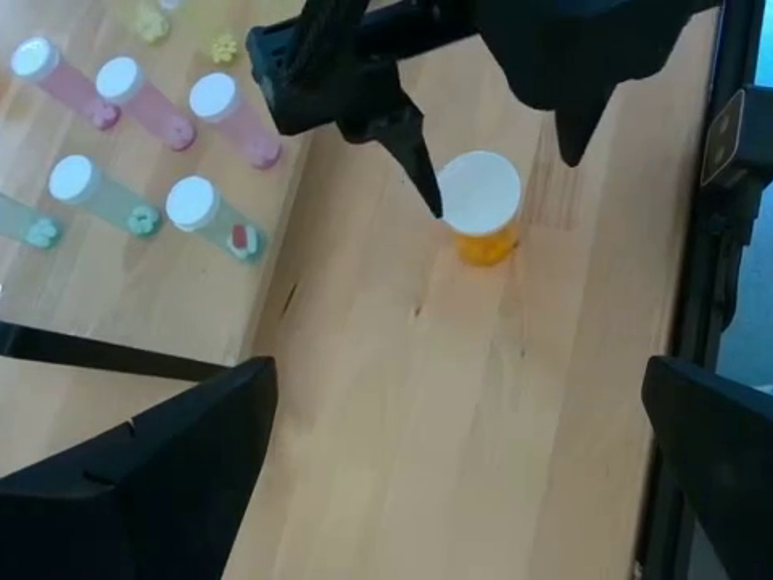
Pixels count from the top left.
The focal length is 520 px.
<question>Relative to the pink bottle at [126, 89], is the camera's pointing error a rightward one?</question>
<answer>Yes</answer>
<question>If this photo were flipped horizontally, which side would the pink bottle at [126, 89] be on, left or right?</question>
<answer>Right</answer>
